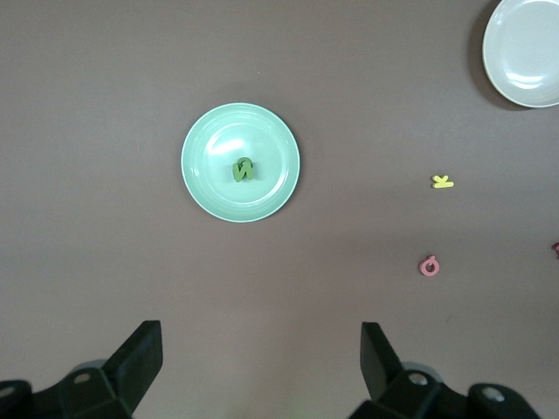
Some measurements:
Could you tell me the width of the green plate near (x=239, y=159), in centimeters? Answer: Roughly 19.8 centimeters.
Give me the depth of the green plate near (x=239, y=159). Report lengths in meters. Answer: Roughly 0.588 meters.
